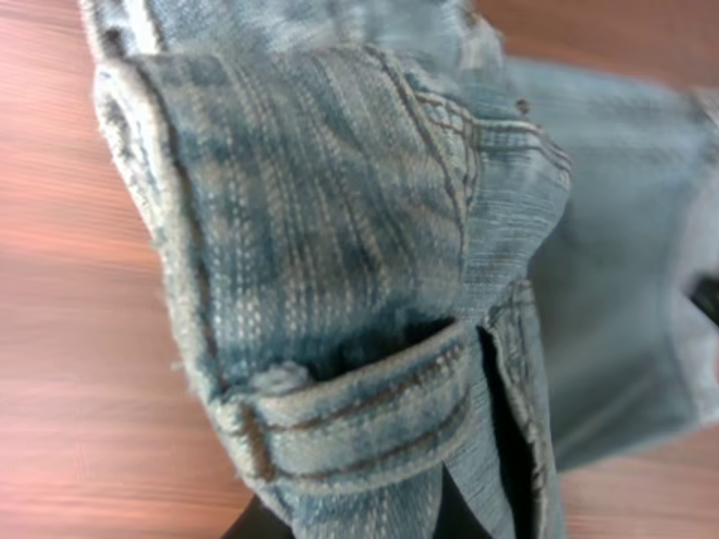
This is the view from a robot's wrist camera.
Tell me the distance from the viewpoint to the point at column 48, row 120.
Approximately 21.8 centimeters.
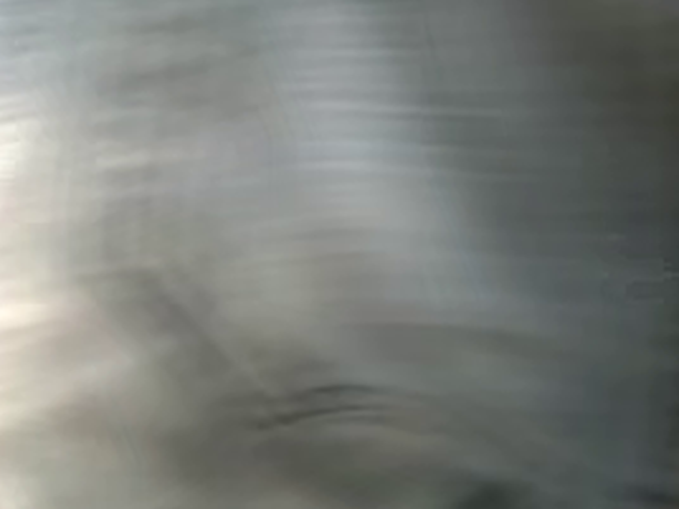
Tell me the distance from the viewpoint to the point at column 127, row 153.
Approximately 17.6 centimeters.
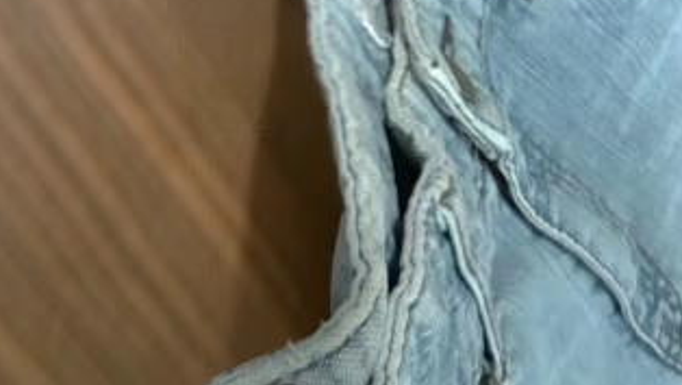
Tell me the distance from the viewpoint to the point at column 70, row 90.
Approximately 19.1 centimeters.
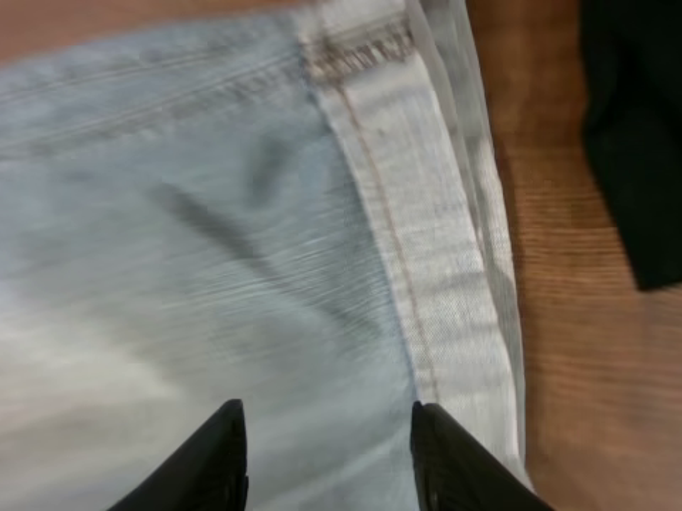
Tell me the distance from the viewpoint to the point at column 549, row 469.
Approximately 17.1 centimeters.
